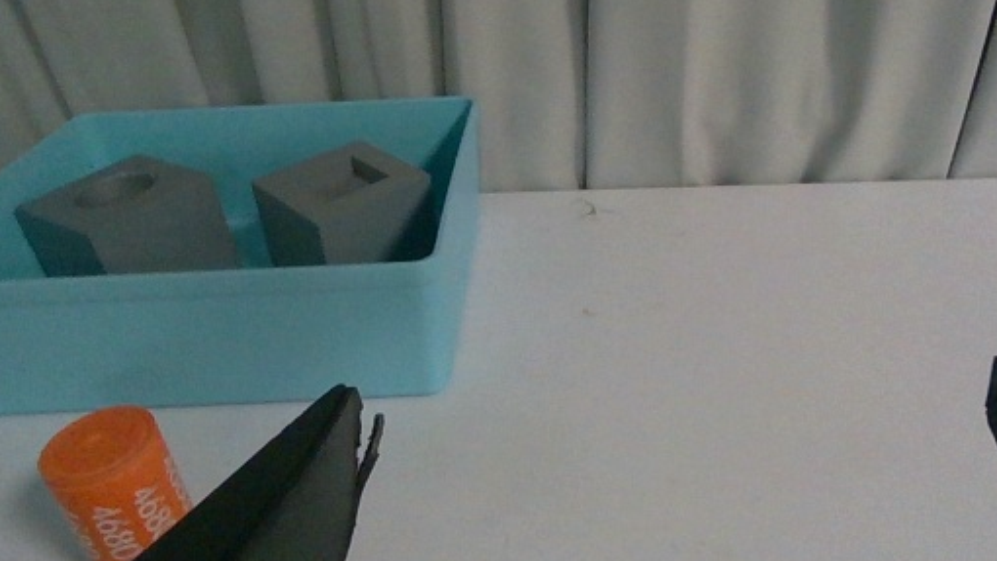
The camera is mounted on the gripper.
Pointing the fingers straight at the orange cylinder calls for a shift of 209 mm to the left and 195 mm down.
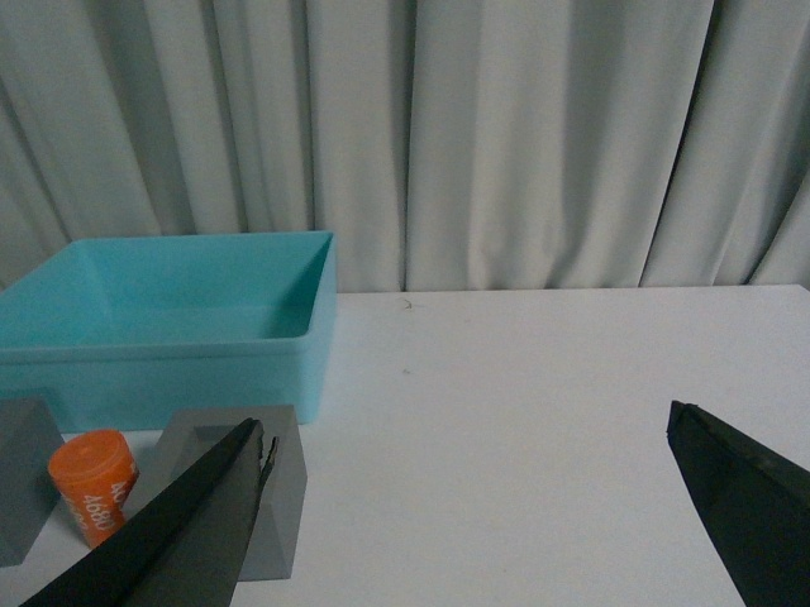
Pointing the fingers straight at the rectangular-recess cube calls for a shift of 89 mm to the left and 188 mm down.
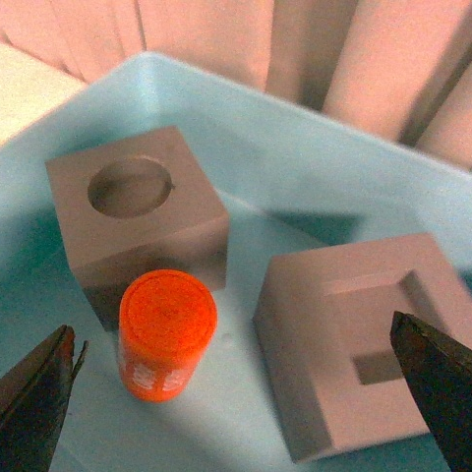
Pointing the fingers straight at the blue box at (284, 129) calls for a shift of 57 mm to the right and 4 mm up.
